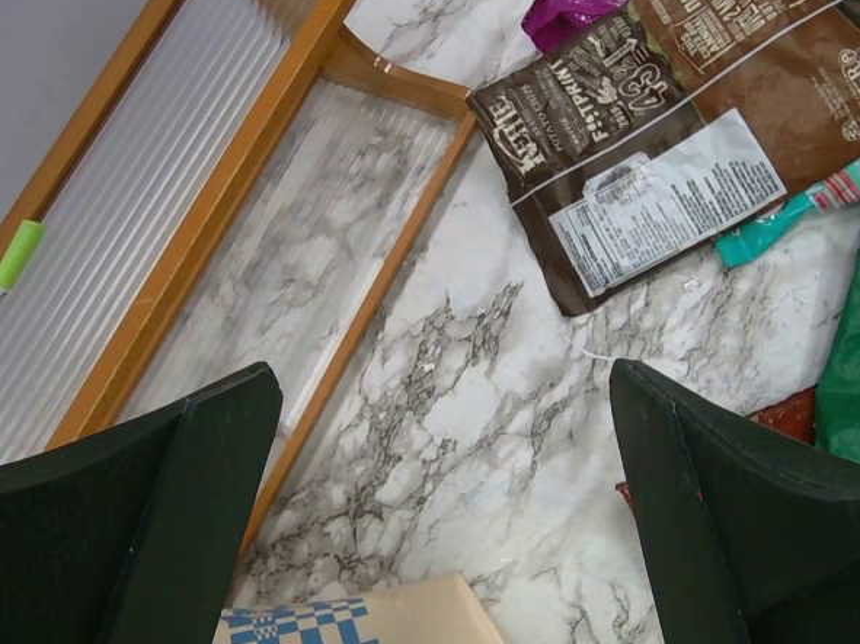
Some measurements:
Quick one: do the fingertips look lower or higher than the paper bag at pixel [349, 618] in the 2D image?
In the 2D image, the fingertips appear higher than the paper bag at pixel [349, 618].
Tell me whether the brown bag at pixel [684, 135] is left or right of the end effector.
Hmm, right.
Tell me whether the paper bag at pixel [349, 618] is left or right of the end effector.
Hmm, left.
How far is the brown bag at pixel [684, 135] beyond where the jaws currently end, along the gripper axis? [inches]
It's 9.3 inches.
